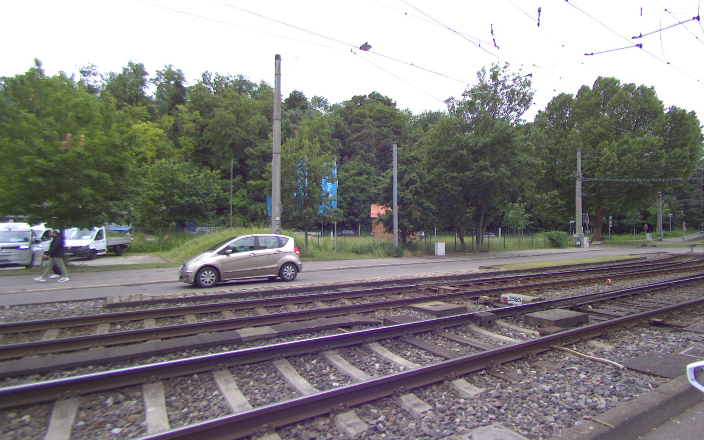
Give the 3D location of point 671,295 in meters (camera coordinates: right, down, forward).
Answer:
(7.44, 1.64, 8.47)

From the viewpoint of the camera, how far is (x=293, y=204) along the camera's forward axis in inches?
830

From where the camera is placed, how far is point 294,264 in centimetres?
1214

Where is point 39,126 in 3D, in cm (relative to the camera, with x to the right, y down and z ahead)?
(-1241, -364, 1419)

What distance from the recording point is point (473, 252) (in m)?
26.3

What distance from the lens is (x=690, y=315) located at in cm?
636

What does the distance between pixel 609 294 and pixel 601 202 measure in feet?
180

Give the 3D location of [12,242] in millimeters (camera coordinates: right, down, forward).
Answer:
(-14519, 800, 15314)

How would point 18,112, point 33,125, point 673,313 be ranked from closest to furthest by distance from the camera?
1. point 673,313
2. point 18,112
3. point 33,125

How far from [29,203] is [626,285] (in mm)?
20943

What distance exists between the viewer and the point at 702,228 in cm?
7314

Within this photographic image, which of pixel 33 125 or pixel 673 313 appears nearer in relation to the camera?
pixel 673 313

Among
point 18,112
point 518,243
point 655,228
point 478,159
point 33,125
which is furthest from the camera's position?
point 655,228

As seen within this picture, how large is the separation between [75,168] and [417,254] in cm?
1906

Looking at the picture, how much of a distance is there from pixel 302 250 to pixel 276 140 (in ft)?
32.4

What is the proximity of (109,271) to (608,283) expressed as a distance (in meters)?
17.3

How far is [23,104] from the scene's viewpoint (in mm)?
14818

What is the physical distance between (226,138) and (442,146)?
48.2 metres

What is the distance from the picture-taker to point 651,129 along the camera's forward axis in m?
45.1

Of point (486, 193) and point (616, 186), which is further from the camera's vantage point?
point (616, 186)

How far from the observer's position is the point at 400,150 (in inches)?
1080

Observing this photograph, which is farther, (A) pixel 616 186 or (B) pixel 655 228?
(B) pixel 655 228

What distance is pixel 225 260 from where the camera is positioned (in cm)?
1091
